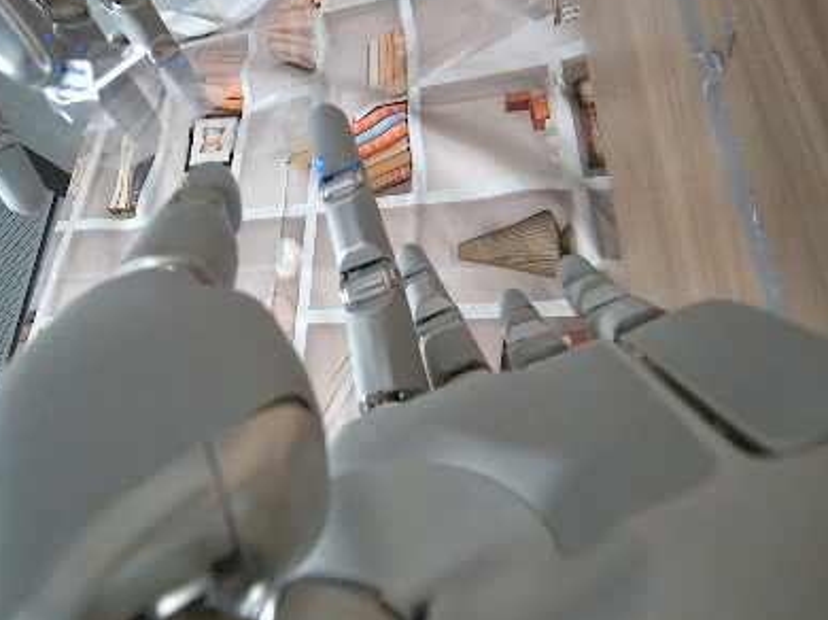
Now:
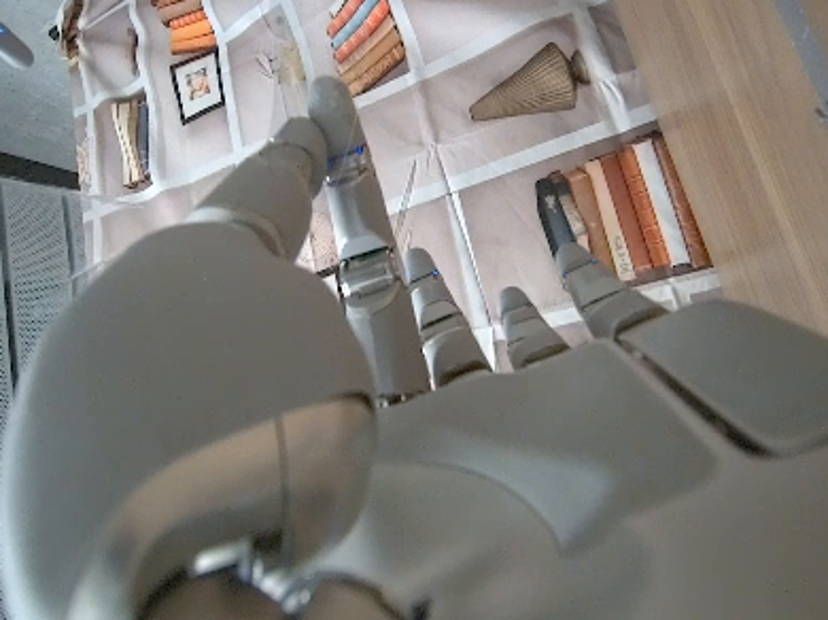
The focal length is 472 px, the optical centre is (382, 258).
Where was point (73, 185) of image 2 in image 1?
[61, 192]
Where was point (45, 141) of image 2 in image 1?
[57, 141]
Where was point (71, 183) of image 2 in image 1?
[61, 189]
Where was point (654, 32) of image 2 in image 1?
[642, 234]
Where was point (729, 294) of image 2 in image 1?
hidden
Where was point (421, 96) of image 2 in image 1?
[415, 219]
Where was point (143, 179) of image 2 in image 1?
[128, 208]
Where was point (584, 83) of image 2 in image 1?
[571, 258]
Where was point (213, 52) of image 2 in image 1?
[236, 115]
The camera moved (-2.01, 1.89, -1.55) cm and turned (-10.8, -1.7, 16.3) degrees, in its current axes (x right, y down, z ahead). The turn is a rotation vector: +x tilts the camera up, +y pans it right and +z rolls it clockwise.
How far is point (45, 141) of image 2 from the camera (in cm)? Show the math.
Same point in image 1: (57, 141)
Lens distortion: small, but non-square pixels can throw off triangulation
Estimated depth ~ 144.6 cm
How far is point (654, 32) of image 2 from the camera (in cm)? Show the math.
Same point in image 1: (642, 234)
Lens distortion: small, but non-square pixels can throw off triangulation
Estimated depth ~ 42.8 cm
